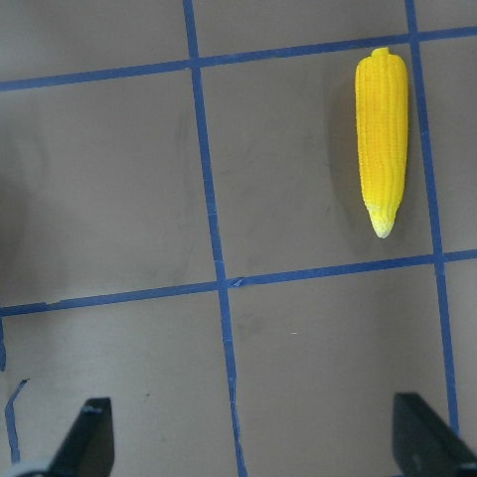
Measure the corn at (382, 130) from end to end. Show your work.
Physical size ≈ 18.8 cm
Opposite edges: (382, 48), (382, 238)
Apparent size = 238 - 48 = 190 px
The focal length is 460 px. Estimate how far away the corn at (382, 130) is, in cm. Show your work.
Depth = focal length · physical size / apparent size = 460 · 18.8 / 190 = 45.5 cm
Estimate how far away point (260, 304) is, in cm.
49.7
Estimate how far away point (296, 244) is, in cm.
49.5
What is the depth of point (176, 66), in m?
0.487
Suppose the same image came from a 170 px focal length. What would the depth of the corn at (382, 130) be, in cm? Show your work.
Depth = focal length · physical size / apparent size = 170 · 18.8 / 190 = 16.8 cm
